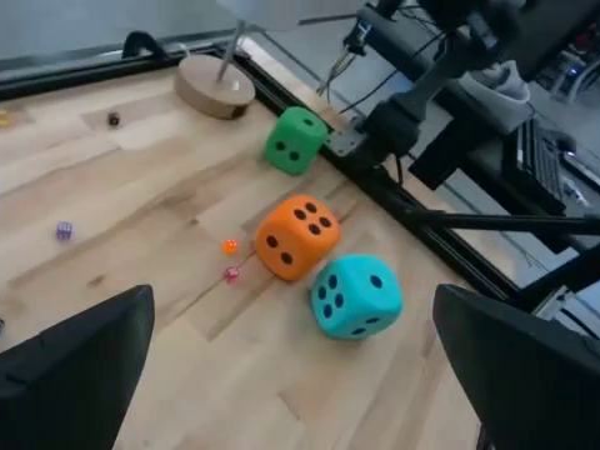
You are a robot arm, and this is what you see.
the teal die @ (358, 288) horizontal side vs hand: right
the tiny purple die @ (63, 226) lateral side: left
the teal die @ (358, 288) z distance from camera: 0.463 meters
